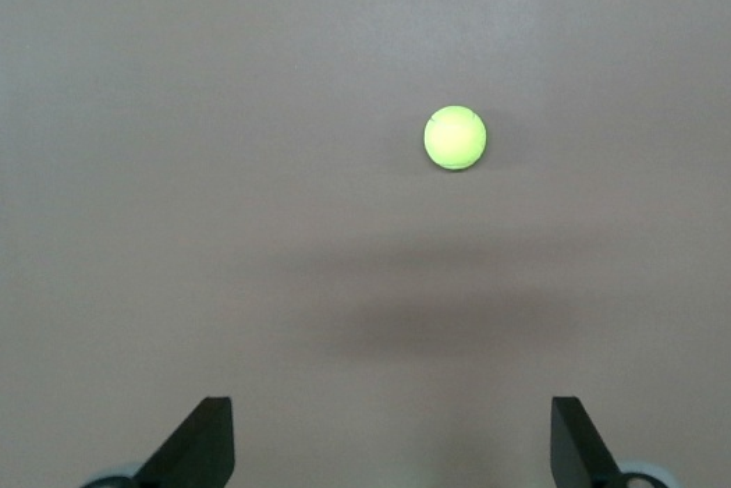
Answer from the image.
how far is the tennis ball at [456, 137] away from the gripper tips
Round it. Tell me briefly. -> Around 42 centimeters, I'd say.
